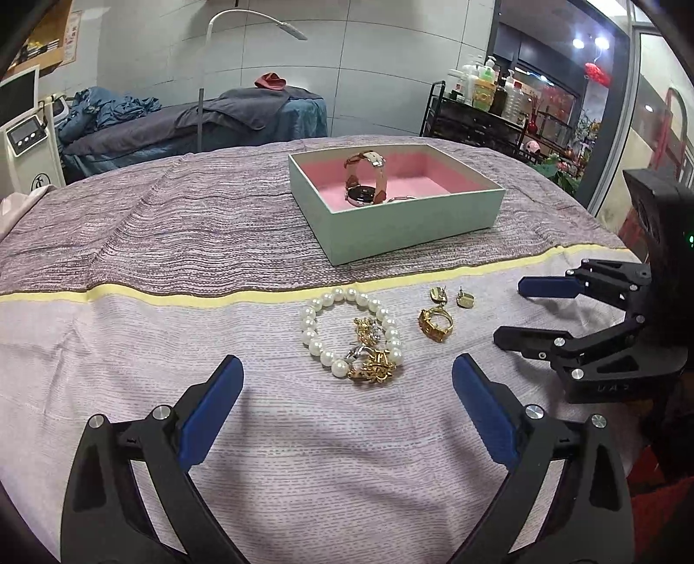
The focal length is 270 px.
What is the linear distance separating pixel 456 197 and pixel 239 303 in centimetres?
19.8

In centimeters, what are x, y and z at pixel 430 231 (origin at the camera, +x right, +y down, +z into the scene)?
(7.6, -4.5, 23.2)

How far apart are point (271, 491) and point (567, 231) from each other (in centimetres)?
45.3

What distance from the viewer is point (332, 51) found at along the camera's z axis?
39.77 inches

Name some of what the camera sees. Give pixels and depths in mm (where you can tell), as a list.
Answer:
- pearl bracelet (347,329)
- massage bed (195,121)
- bottle rack (477,108): 716 mm
- mint box (412,226): 218 mm
- strap watch (367,180): 327 mm

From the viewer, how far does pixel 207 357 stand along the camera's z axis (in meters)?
0.139

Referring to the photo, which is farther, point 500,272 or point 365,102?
point 365,102

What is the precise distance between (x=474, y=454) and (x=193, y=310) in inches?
7.77

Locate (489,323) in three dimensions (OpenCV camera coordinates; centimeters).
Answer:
(10.4, 3.2, 17.3)

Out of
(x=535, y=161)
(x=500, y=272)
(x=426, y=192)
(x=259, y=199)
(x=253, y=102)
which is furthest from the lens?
(x=535, y=161)

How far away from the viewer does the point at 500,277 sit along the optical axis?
21.0 centimetres

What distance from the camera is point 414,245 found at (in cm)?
23.8

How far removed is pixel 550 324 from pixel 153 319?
0.300 metres

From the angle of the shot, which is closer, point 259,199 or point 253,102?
point 259,199

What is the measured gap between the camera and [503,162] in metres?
0.480

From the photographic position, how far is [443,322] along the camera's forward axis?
0.575ft

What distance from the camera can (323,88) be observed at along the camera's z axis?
3.816ft

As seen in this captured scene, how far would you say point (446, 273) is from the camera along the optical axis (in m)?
0.212
